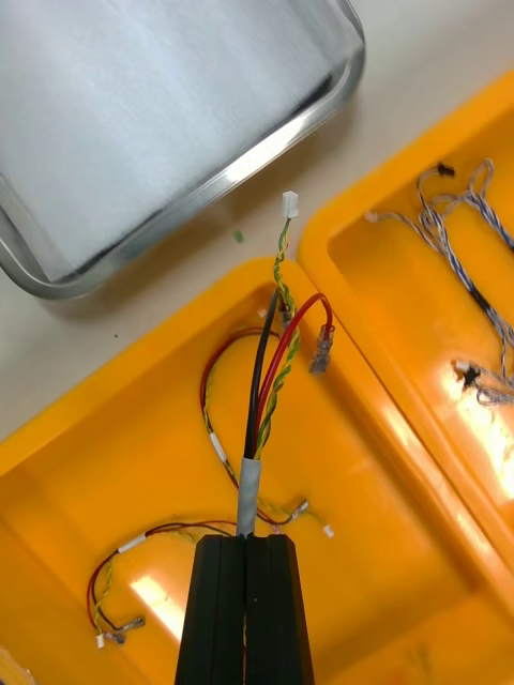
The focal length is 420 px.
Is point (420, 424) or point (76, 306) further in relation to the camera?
point (76, 306)

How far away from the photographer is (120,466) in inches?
12.32

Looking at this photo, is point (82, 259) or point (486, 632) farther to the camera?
point (486, 632)

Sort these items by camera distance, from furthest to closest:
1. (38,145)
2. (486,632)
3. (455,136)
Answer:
(486,632) → (38,145) → (455,136)

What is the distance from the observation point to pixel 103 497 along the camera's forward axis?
0.316m

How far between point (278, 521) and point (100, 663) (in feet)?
0.569

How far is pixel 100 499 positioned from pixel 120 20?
32.6 centimetres

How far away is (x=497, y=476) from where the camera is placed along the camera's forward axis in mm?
322

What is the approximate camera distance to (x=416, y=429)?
0.806 feet

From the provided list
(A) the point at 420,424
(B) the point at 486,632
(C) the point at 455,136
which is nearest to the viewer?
(C) the point at 455,136

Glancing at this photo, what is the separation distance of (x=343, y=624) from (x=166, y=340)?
0.926 ft

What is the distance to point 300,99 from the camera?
26.9cm

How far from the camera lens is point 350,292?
232 mm

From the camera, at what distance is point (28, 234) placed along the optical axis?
11.11 inches

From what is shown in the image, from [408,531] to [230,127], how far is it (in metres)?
0.323

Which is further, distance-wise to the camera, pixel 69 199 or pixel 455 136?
pixel 69 199

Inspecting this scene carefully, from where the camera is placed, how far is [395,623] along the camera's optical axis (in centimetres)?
34.1

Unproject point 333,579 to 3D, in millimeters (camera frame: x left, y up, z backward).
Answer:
(-68, -189, -333)

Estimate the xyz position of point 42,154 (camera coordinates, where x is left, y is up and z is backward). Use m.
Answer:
(0.134, 0.122, -0.273)

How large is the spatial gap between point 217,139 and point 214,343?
135 mm

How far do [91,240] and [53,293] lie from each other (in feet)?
0.150

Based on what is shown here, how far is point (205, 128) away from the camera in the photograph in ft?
0.891

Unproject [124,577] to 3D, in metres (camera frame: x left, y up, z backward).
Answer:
(0.096, -0.184, -0.328)
